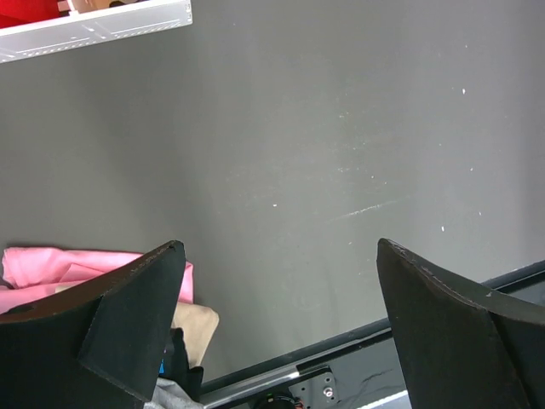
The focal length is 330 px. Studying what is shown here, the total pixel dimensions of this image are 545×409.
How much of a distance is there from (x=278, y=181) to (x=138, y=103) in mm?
175

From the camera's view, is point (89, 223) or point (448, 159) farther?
point (448, 159)

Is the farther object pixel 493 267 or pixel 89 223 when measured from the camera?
pixel 493 267

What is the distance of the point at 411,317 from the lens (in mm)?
109

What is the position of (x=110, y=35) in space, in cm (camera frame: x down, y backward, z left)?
(-15.7, -30.4, 15.4)

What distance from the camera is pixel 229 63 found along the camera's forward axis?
1.148 ft

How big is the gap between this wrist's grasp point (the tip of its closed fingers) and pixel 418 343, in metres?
0.068

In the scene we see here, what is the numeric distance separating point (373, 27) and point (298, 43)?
89 millimetres

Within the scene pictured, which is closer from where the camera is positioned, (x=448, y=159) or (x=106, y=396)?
(x=106, y=396)

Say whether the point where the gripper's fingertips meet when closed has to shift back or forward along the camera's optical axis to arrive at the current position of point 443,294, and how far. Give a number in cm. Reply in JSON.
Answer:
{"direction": "back", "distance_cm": 6.2}

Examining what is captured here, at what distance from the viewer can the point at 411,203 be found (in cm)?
45.0

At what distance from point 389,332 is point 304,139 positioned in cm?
34.1

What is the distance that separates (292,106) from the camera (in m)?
0.377

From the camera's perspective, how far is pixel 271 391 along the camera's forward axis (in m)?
0.494

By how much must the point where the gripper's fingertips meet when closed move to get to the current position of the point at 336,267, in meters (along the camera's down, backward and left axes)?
(0.067, -0.307, -0.081)

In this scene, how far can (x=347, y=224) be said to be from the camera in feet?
1.440

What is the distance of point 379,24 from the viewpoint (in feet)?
1.213

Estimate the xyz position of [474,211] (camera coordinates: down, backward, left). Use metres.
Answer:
(0.010, -0.477, -0.286)

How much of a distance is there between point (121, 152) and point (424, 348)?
1.131 feet

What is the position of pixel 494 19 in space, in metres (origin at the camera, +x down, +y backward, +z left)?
(-0.223, -0.396, -0.261)

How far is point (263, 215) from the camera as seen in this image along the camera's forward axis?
0.410 metres

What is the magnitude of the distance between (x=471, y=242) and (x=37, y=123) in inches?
22.53

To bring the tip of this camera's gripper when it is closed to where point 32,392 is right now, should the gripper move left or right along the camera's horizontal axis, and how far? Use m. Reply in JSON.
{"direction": "left", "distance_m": 0.048}

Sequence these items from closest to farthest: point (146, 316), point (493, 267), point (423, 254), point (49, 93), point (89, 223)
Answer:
point (146, 316) → point (49, 93) → point (89, 223) → point (423, 254) → point (493, 267)

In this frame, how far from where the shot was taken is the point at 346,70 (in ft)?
1.239

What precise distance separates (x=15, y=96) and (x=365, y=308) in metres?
0.493

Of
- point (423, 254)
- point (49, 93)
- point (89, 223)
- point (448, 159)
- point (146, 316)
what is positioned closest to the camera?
point (146, 316)
